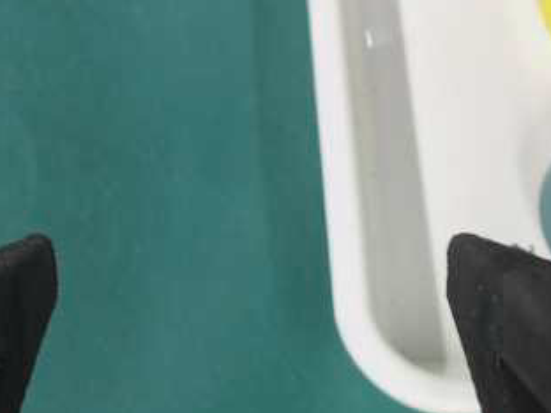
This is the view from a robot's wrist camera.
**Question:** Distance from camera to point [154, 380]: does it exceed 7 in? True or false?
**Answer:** true

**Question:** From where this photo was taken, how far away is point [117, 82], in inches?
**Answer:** ~15.0 in

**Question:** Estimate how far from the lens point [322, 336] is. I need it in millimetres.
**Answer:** ~348 mm

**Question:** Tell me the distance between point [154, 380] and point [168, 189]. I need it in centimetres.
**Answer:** ~6.3 cm

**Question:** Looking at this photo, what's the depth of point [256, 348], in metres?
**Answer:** ~0.343 m

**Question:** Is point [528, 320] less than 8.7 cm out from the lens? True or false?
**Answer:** false

